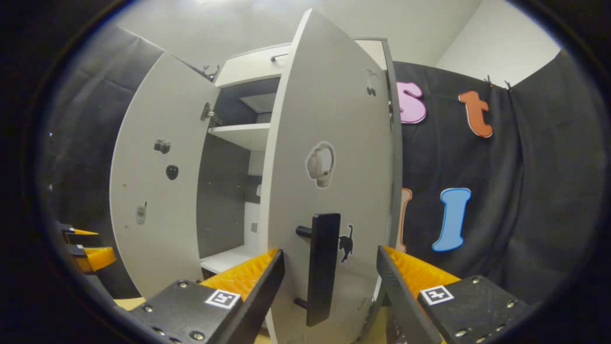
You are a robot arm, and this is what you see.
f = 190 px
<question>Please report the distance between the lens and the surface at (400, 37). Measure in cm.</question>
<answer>Around 102.5 cm.</answer>
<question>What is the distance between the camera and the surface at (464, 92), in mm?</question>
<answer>Roughly 544 mm from the viewpoint.</answer>
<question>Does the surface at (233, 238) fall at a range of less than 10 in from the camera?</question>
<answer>no</answer>
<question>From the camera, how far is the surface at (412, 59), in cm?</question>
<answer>Close to 126.4 cm.</answer>
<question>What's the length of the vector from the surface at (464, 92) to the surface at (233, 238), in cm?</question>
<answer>I get 121.2 cm.</answer>
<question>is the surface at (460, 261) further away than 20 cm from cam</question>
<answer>yes</answer>
